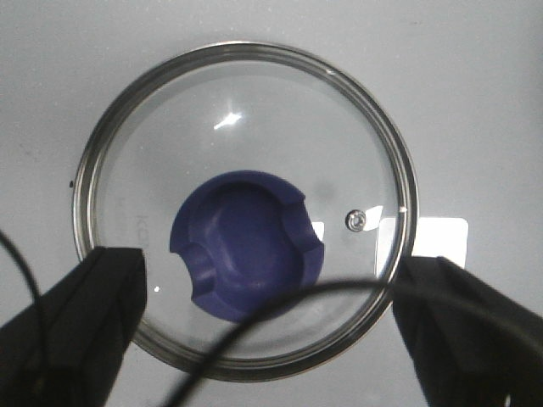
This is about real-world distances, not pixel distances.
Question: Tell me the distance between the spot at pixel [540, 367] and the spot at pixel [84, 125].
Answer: 0.201 m

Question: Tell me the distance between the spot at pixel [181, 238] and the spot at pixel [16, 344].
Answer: 0.086 m

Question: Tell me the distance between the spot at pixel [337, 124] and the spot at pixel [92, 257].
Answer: 0.142 m

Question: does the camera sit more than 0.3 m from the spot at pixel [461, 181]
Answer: No

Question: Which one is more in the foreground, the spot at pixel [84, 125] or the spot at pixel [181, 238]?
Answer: The spot at pixel [181, 238]

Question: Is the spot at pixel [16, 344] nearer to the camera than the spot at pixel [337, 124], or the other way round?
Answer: The spot at pixel [16, 344]

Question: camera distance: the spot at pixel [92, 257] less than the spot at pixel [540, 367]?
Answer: No

